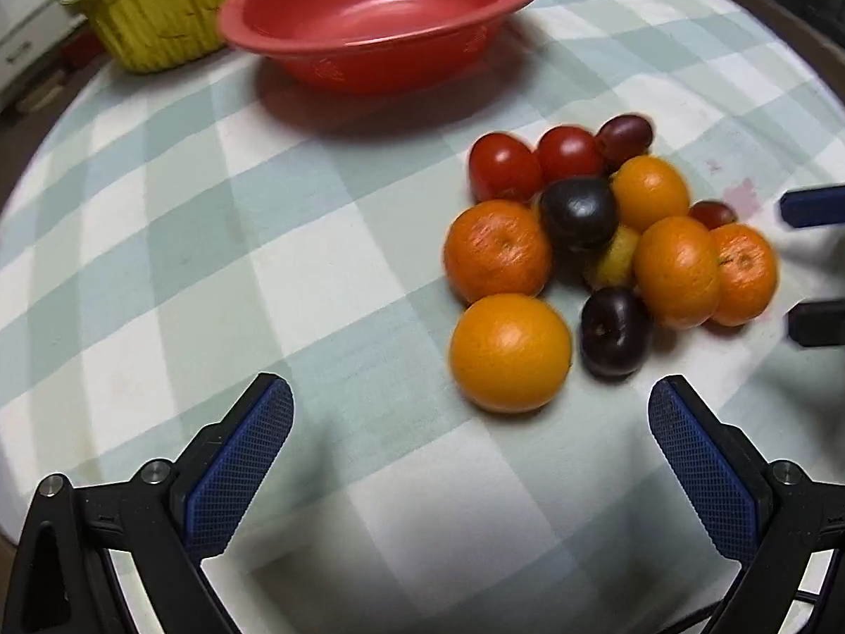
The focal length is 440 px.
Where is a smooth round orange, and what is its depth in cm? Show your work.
Pixel: (512, 346)
Endpoints: (448, 353), (571, 353)
Span in the image = 571 - 448 = 123 px
Real span ≈ 3.6 cm
Distance = focal length * real span / span in the image = 440 * 3.6 / 123 = 12.9 cm
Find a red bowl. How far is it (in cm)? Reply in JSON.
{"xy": [379, 9], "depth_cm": 28.0}
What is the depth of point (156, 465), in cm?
6.3
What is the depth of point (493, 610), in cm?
10.6
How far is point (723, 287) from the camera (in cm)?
13.9
